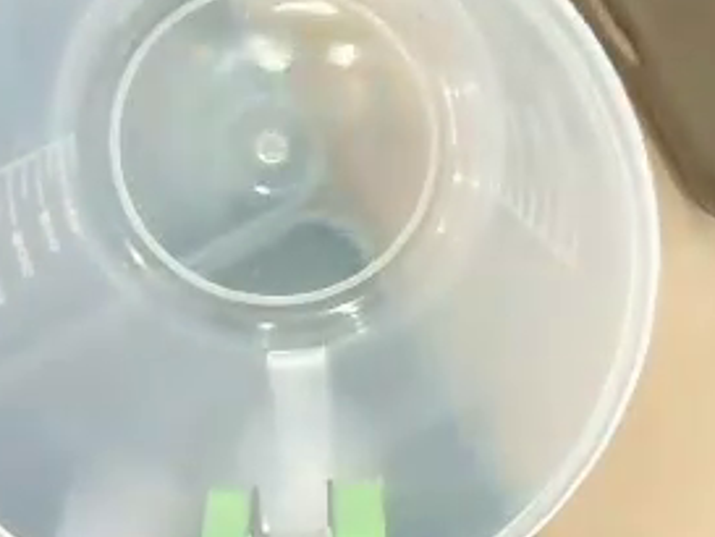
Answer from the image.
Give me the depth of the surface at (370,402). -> approximately 167 mm
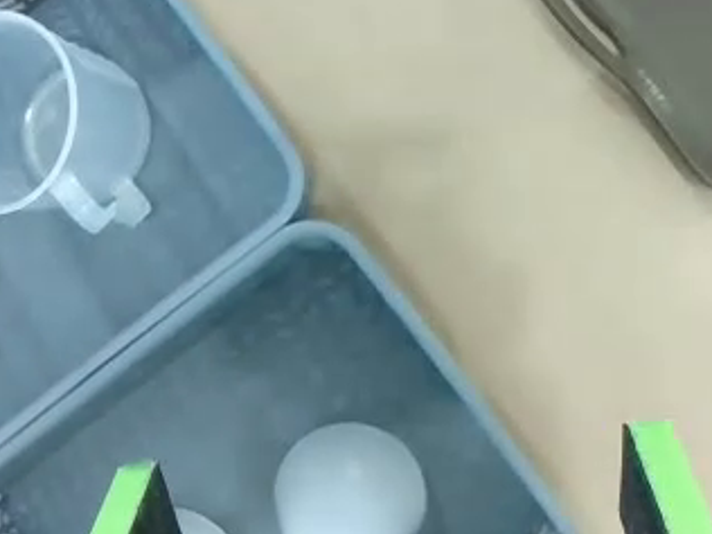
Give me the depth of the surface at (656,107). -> approximately 414 mm
